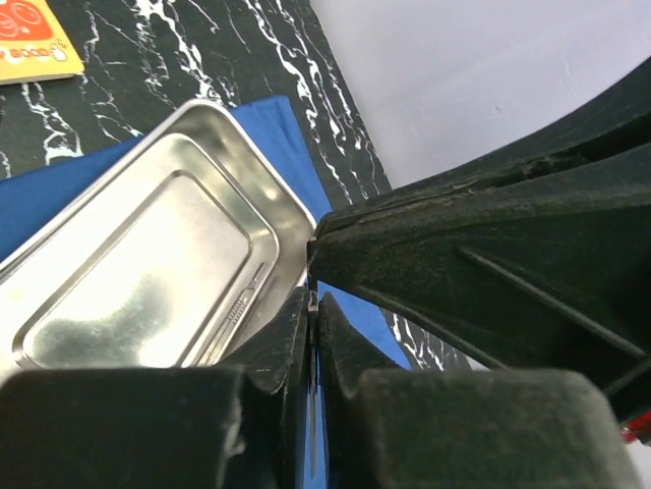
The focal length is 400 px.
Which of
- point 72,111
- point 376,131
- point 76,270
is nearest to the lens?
point 76,270

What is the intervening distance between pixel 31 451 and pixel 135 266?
10.33 inches

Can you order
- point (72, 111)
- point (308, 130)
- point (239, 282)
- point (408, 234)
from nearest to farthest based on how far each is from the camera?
1. point (408, 234)
2. point (72, 111)
3. point (239, 282)
4. point (308, 130)

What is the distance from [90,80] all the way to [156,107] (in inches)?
1.92

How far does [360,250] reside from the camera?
3.83 inches

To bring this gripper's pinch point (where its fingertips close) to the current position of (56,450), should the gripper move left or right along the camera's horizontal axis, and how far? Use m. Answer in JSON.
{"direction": "left", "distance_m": 0.018}

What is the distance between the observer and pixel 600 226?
0.088 metres

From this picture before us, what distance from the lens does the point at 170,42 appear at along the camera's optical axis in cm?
33.7

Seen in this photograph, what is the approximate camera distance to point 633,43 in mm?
424

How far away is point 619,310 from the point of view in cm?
9.7

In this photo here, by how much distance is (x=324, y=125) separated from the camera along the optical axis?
0.481m

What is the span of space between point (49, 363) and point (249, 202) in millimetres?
195

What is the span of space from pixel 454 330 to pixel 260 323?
248 mm

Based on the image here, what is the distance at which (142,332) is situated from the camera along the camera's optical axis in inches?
10.46

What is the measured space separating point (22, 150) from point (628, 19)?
0.566 m

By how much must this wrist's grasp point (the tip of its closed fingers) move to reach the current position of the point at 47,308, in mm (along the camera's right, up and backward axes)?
(-155, -16, -78)

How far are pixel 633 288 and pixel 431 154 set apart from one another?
1.682 feet

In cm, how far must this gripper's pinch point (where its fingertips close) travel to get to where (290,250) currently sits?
22.1

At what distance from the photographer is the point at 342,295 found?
1.411 ft

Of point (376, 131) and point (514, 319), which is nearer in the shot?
point (514, 319)

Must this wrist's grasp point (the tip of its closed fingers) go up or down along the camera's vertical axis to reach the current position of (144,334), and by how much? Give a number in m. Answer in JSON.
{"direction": "down", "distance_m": 0.040}

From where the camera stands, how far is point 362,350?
8.7 centimetres

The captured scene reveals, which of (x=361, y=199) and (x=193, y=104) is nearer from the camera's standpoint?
(x=193, y=104)

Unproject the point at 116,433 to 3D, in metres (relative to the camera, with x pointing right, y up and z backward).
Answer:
(-0.015, -0.014, -0.030)

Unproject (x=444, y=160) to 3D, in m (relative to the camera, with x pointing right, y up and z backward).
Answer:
(0.183, 0.125, -0.577)

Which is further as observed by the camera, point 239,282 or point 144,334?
point 239,282

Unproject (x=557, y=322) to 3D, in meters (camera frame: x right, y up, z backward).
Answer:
(0.063, -0.020, -0.104)
